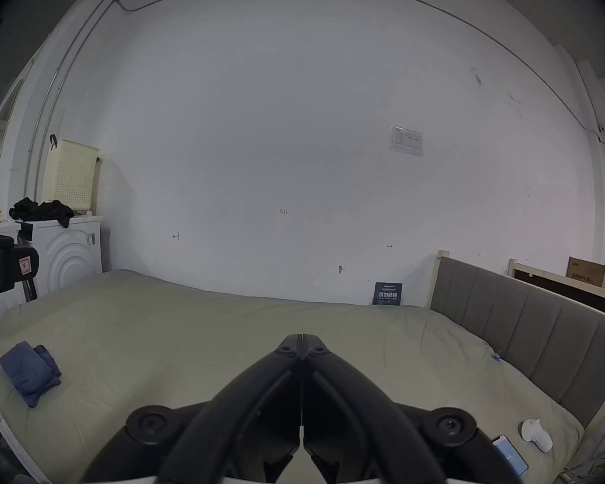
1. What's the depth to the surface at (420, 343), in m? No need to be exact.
0.69 meters
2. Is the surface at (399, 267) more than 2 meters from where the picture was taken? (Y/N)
N
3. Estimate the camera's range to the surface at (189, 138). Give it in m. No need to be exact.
1.08 meters
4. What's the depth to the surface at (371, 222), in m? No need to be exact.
1.14 meters
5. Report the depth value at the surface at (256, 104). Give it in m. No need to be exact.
1.06 meters
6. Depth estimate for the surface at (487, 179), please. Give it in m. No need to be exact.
1.10 meters
